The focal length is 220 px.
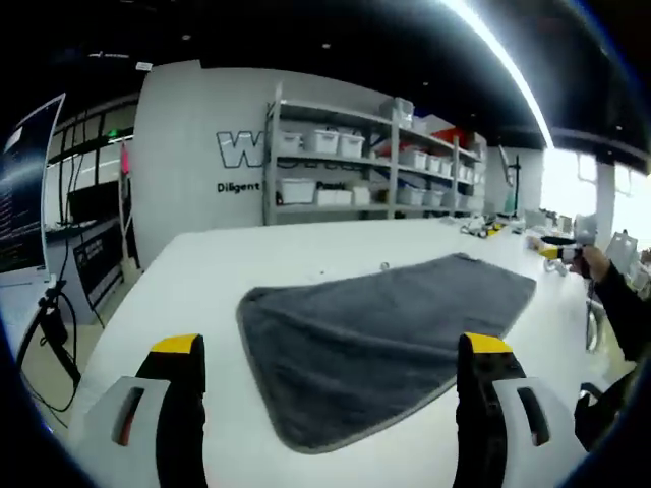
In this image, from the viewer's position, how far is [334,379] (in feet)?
0.710

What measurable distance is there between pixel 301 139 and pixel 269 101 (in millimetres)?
798

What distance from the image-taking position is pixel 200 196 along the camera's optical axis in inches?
86.09

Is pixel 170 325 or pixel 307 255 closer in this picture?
pixel 170 325

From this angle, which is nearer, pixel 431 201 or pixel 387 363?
pixel 387 363

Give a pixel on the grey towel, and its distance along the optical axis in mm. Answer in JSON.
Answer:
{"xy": [381, 325], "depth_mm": 322}

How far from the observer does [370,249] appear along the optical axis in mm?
728

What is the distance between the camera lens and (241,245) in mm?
711

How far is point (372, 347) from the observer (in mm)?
273

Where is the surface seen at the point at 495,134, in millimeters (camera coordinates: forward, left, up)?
(3573, -4056, 2654)

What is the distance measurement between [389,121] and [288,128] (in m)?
1.249

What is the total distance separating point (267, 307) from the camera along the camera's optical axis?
1.171 ft

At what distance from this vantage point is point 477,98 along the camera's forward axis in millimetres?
2389

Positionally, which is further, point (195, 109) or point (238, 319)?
point (195, 109)

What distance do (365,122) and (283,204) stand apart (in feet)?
4.832

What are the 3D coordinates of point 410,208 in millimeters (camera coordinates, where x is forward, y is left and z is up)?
(2902, -1152, 494)

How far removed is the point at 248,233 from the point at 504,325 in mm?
925

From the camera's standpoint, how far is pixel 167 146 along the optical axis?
6.056 ft
